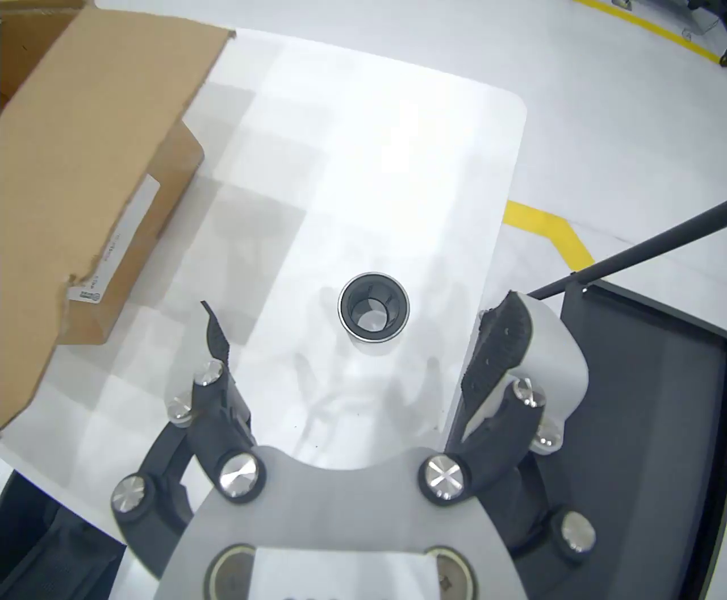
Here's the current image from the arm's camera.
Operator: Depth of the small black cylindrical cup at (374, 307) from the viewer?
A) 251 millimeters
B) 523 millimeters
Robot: A) 251 millimeters
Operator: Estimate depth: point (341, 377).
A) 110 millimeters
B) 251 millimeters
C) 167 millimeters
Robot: B) 251 millimeters
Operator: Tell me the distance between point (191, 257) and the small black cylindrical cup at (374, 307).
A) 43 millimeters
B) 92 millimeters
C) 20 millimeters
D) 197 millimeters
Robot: D) 197 millimeters
